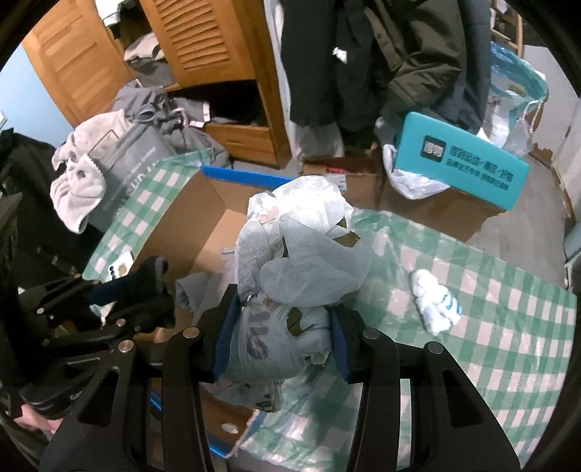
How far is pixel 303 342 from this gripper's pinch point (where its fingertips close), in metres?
0.040

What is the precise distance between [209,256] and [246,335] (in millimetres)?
296

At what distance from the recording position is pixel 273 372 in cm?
8.8

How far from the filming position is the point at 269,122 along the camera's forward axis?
2.401 ft

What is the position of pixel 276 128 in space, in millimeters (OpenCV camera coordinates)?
(-17, -390, 761)

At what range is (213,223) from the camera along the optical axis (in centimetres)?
39.0

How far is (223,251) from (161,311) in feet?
0.462

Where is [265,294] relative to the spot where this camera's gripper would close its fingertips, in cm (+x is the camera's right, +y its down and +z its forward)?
(-0.8, -0.9, -3.0)

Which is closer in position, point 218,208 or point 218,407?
point 218,407

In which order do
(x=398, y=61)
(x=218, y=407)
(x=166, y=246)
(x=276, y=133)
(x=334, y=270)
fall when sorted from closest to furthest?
(x=334, y=270) < (x=218, y=407) < (x=166, y=246) < (x=398, y=61) < (x=276, y=133)

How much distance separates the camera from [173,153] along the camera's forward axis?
0.604m

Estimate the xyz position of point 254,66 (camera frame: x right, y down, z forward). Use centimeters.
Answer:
(-8.1, -50.5, 53.3)

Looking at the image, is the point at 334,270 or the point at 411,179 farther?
the point at 411,179

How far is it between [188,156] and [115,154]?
0.699 ft

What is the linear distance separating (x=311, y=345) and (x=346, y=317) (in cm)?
2.1

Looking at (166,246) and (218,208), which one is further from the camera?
(218,208)

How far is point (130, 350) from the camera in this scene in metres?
0.062

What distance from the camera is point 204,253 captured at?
37.2cm

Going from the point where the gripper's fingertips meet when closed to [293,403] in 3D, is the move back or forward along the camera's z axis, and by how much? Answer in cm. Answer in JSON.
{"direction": "forward", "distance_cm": 9.0}

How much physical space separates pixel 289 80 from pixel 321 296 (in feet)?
1.794

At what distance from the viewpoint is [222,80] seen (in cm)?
61.1

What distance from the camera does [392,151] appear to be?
439 mm

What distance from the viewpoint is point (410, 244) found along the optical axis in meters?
0.293

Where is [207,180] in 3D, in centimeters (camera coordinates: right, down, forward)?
(-12.0, -8.8, 34.4)

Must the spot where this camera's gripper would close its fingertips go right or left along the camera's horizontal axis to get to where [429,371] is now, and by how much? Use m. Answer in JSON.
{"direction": "right", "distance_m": 0.049}

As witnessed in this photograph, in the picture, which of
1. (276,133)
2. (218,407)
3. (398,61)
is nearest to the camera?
(218,407)

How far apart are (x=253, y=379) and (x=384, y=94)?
61.2cm
